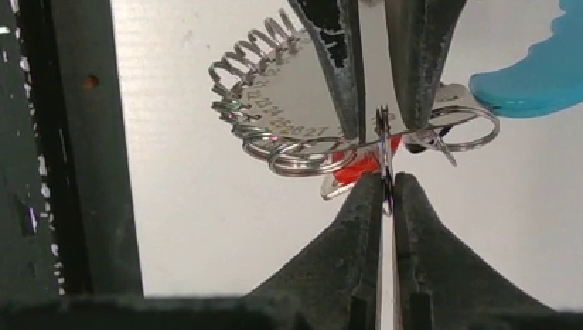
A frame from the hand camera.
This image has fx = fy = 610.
<question>distance from point (132, 173) to point (51, 221), in m? Tell me briefly.</question>
<answer>About 0.051 m.</answer>
<question>Depth of point (429, 14) from the viewer, in m? Tell me briefly.</question>
<answer>Around 0.107 m.</answer>
<question>How much distance separates the camera from point (95, 237), in m? Answer in a sentence.</question>
<answer>It's 0.361 m away.</answer>
